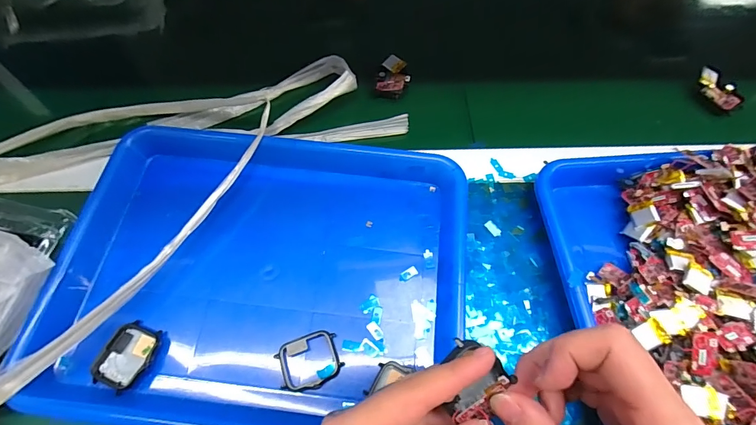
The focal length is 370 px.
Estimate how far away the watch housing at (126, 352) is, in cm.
28.9
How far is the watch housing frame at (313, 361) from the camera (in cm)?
29.4
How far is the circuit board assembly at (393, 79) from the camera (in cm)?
43.2
